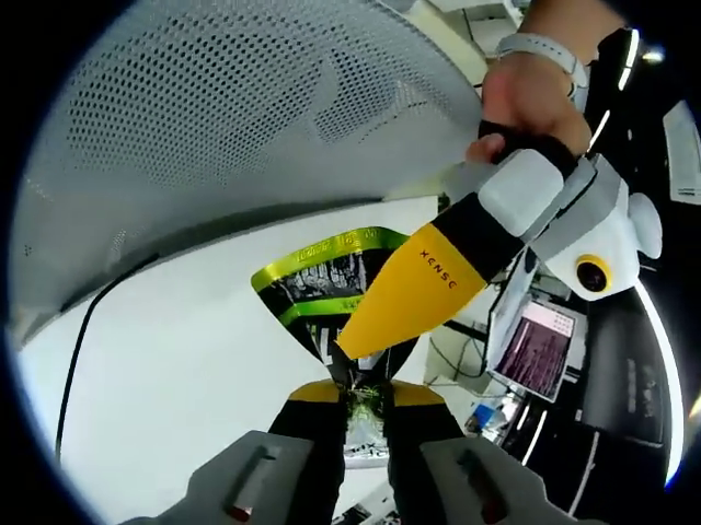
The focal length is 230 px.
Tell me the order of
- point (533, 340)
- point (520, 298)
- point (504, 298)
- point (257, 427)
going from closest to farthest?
1. point (257, 427)
2. point (504, 298)
3. point (533, 340)
4. point (520, 298)

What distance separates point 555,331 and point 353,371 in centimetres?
79.7

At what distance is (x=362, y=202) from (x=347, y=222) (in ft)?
0.12

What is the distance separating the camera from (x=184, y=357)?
0.513 ft

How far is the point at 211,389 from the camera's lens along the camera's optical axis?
0.18 m

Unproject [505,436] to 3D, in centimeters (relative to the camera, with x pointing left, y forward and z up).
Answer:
(-328.1, 369.3, -382.2)

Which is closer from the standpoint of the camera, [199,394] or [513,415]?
[199,394]

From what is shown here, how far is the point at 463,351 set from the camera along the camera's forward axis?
340.3 cm

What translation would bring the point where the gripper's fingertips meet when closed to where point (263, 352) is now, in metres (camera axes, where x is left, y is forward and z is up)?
(0.120, 0.092, -0.028)

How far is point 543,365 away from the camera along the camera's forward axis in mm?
491

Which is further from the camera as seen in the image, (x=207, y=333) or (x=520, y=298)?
(x=520, y=298)

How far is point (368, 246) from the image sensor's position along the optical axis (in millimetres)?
86

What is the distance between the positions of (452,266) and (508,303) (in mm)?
579

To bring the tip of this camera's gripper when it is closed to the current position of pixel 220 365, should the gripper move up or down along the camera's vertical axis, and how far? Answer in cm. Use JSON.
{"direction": "down", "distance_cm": 3.6}

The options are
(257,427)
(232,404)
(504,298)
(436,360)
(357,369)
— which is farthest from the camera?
(436,360)

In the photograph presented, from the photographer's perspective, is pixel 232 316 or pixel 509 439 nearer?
pixel 232 316

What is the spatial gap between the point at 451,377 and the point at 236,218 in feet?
12.94

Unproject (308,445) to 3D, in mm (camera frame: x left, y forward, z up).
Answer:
(16, 52, -49)

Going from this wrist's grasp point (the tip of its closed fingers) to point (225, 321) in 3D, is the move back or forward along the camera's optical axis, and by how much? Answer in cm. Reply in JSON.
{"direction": "forward", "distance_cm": 5.5}

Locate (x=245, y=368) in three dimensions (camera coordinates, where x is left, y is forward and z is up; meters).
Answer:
(0.126, 0.207, -0.099)

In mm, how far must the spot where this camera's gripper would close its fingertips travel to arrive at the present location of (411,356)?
364

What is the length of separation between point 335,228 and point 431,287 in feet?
0.66

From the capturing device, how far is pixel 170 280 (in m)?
0.14

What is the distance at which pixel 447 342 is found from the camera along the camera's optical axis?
9.013ft

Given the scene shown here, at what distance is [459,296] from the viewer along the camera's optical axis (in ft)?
0.20

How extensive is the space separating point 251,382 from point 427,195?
0.36 meters

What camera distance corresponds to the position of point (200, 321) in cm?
16.5
